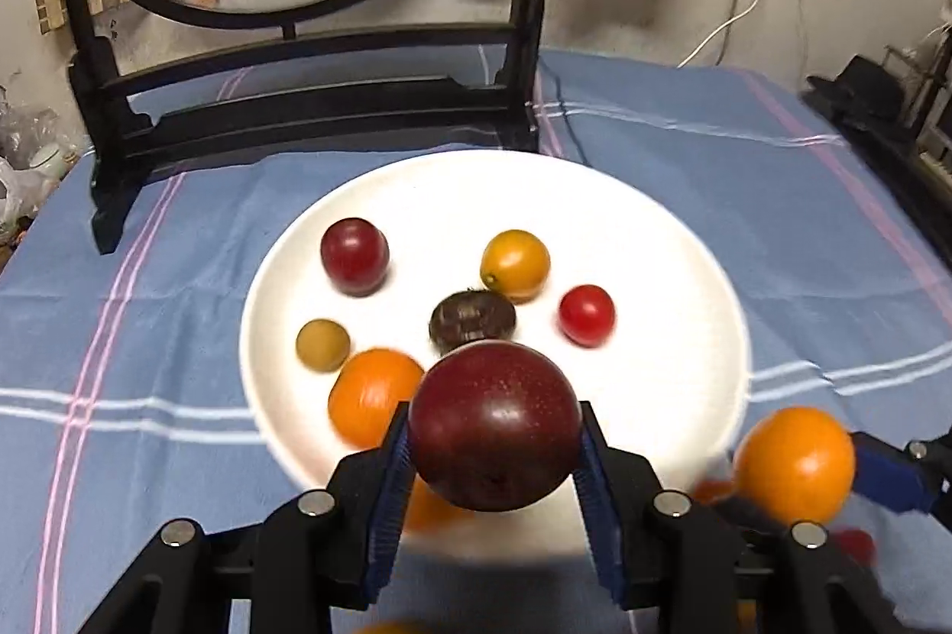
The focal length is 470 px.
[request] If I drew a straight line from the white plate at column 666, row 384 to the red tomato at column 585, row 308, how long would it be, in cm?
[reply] It comes to 5.9 centimeters.
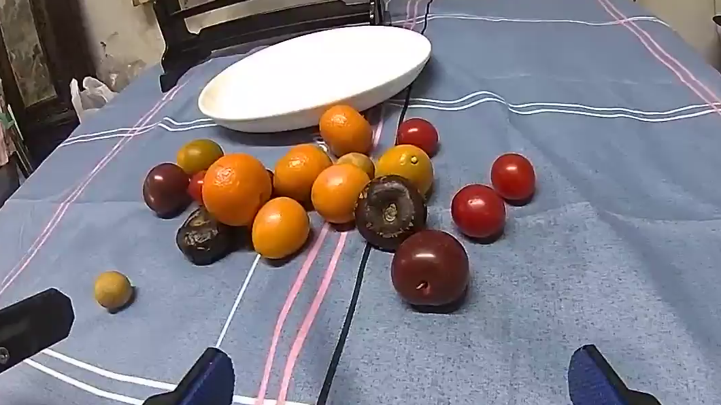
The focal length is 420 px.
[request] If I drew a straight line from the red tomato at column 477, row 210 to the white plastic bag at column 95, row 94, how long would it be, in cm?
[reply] It comes to 140.1 centimeters.
